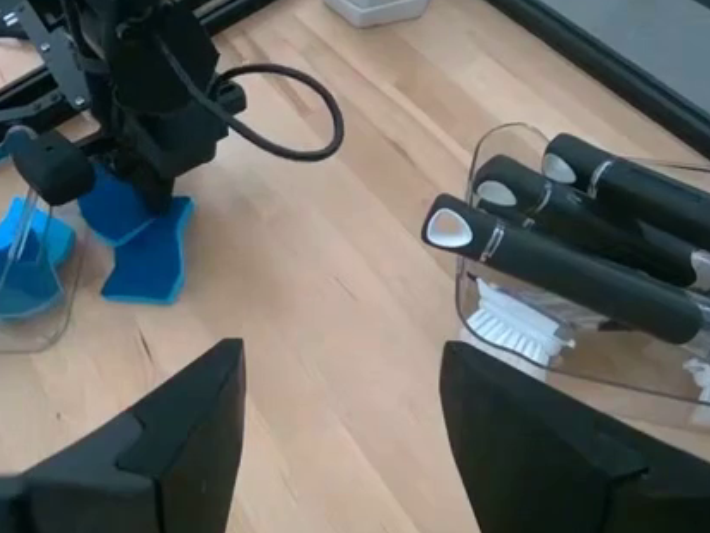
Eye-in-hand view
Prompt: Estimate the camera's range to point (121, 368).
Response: The camera is 441 mm from point (121, 368).

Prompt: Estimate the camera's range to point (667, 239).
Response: The camera is 386 mm from point (667, 239).

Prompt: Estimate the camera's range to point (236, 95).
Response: The camera is 448 mm from point (236, 95).

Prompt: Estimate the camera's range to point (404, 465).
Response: The camera is 398 mm from point (404, 465).

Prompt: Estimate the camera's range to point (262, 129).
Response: The camera is 552 mm from point (262, 129).

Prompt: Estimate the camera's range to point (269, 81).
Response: The camera is 582 mm from point (269, 81).

